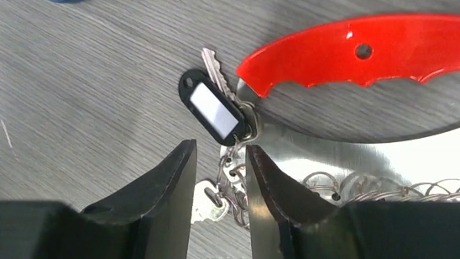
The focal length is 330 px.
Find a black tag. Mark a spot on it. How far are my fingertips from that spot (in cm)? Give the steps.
Where the fingertips would meet: pixel (219, 151), depth ~ 14.9 cm
Black tag: pixel (222, 119), depth ~ 17.0 cm
Forward = object depth - fingertip depth = 17.0 - 14.9 = 2.1 cm
Right of the fingertips ~ 0.1 cm
Down from the fingertips ~ -1.4 cm
Straight-line distance = sqrt(forward**2 + right**2 + down**2) = sqrt(2.1**2 + 0.1**2 + (-1.4)**2) = 2.5 cm
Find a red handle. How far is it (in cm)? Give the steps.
Location: (364, 50)
Opposite edges: (362, 17), (368, 84)
Size in pixels = sqrt((368 - 362)**2 + (84 - 17)**2) = 67 px
True size ~ 2.8 cm
Depth = focal length * true size / size in pixels = 330 * 2.8 / 67 = 13.8 cm
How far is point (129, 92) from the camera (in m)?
0.200
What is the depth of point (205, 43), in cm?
17.1
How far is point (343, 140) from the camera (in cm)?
15.5
